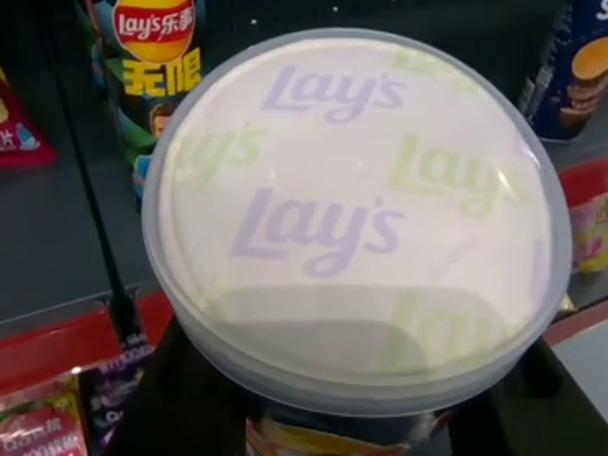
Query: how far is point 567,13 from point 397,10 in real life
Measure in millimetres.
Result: 249 mm
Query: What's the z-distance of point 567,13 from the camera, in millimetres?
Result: 425 mm
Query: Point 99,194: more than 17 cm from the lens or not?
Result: yes
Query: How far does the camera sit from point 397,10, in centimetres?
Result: 63.8 cm
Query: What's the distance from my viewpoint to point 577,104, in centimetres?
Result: 45.6 cm
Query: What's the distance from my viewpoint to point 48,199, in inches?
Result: 15.8 in
